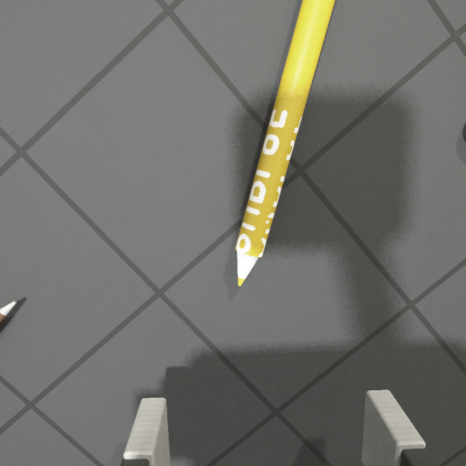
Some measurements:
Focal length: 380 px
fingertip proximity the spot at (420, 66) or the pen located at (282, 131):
the pen located at (282, 131)
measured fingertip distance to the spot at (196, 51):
10.5 centimetres
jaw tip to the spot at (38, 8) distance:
12.7 centimetres
